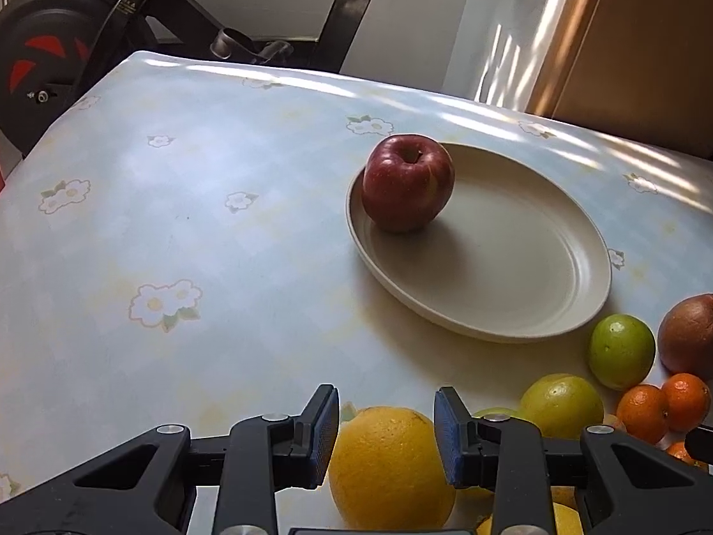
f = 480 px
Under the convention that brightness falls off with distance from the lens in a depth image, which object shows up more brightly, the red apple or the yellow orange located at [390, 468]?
The yellow orange.

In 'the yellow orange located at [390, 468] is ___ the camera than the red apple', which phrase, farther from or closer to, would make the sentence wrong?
Farther from.

